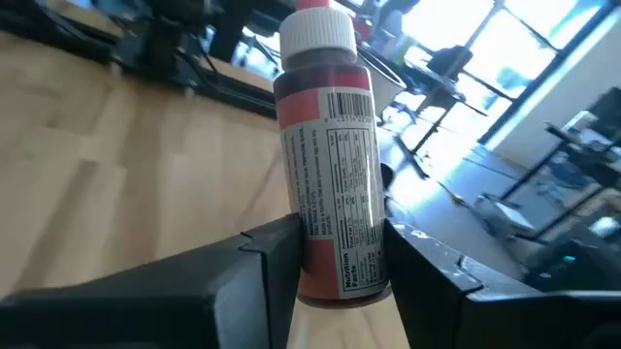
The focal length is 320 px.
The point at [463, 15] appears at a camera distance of 11 feet.
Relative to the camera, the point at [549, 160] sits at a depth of 10 feet.
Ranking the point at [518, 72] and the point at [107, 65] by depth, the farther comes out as the point at [518, 72].
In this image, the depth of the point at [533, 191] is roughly 12 feet.
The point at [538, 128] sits 15 feet from the camera.
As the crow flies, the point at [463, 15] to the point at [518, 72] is 5 feet.
